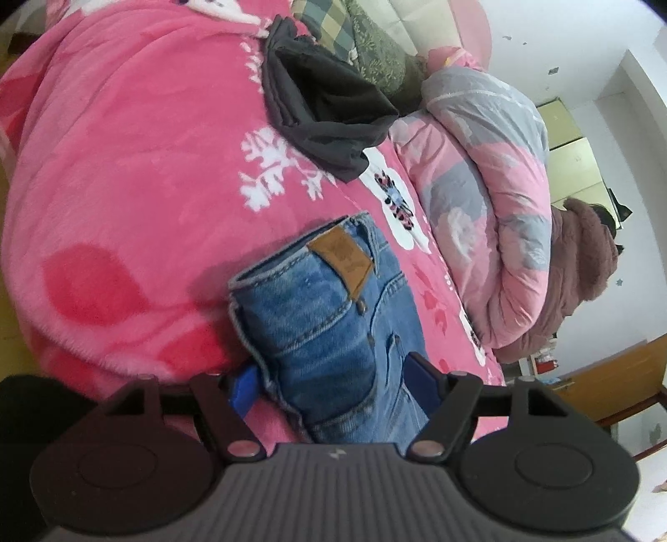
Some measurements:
Could you figure out which of the dark garment at (x=329, y=108) and the bed at (x=125, y=159) is farther away?
(1) the dark garment (2) the bed
Answer: (1)
I'm trying to figure out if the rolled quilt at (x=492, y=216) or the spot at (x=528, y=53) is closer to the camera. Which?
(1) the rolled quilt at (x=492, y=216) (2) the spot at (x=528, y=53)
Answer: (1)
Does the spot at (x=494, y=313) lie farther from the camera than the spot at (x=290, y=119)?
(1) Yes (2) No
Answer: (1)
The spot at (x=176, y=294) and the spot at (x=538, y=74): which is further from the camera?
(1) the spot at (x=538, y=74) (2) the spot at (x=176, y=294)
Answer: (1)
Could you work out the distance between the bed at (x=125, y=159) and the rolled quilt at (x=492, y=216)?
(1) 16 inches (2) 30 inches
Answer: (2)
Along the viewing direction, how far away is the spot at (x=98, y=138)? Measure in inches.
Answer: 4 inches.
What is the Euclidean distance between the spot at (x=176, y=294) and the dark garment at (x=329, y=108)?
(1) 17 inches (2) 9 inches
Answer: (2)
Please compute the straight-line distance between the spot at (x=538, y=74) and the spot at (x=131, y=227).
(1) 57 inches (2) 86 inches
Answer: (2)
